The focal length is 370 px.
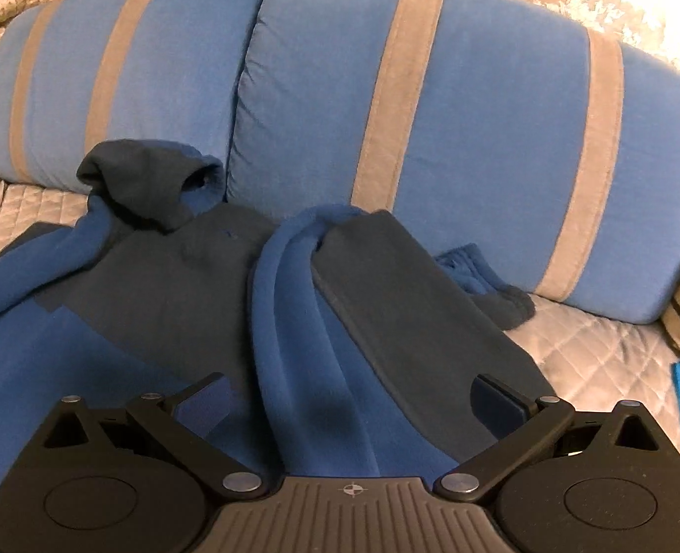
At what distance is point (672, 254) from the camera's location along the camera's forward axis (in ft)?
0.98

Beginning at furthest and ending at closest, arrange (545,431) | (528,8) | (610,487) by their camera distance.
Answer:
1. (528,8)
2. (545,431)
3. (610,487)

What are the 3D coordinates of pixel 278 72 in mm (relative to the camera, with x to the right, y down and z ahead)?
(-66, -215, 345)

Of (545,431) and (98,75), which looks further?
(98,75)

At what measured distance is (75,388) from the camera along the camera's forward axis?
209 millimetres

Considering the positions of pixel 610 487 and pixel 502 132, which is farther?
pixel 502 132

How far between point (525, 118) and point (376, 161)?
15.4cm

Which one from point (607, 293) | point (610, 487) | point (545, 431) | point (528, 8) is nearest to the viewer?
point (610, 487)

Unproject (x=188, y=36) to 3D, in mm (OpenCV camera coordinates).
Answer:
(-186, -290, 351)

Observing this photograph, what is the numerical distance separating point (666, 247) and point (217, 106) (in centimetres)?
54.1

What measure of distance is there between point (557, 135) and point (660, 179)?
0.14m

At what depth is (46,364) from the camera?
20.7 cm

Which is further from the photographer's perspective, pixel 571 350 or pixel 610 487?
pixel 571 350

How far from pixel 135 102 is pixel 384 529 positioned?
0.48 metres

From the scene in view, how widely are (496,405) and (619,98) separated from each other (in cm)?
36.5

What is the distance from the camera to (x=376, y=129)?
33.9 centimetres

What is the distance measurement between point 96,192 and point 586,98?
503 mm

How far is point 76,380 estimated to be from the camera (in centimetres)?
21.4

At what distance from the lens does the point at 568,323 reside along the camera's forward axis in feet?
1.10

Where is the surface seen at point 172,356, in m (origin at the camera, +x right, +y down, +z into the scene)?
(-0.124, 0.058, 0.250)

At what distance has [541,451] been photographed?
0.06 m

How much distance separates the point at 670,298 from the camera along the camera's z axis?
322 mm

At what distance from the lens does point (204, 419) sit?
10.2cm
